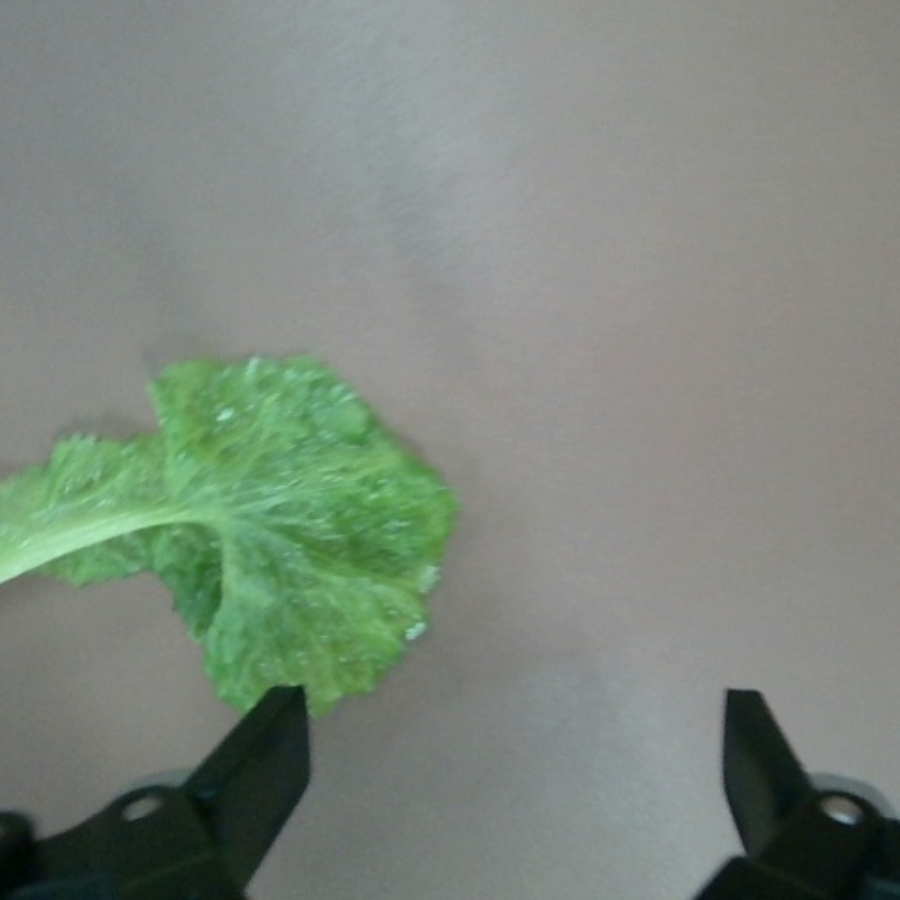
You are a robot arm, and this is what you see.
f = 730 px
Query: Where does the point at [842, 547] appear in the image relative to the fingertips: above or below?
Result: above
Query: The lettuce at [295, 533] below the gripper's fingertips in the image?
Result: no
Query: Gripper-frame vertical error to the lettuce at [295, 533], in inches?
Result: up 1.1
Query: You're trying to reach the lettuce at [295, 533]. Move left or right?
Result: left
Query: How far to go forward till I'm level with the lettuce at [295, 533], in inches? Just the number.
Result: 3.8
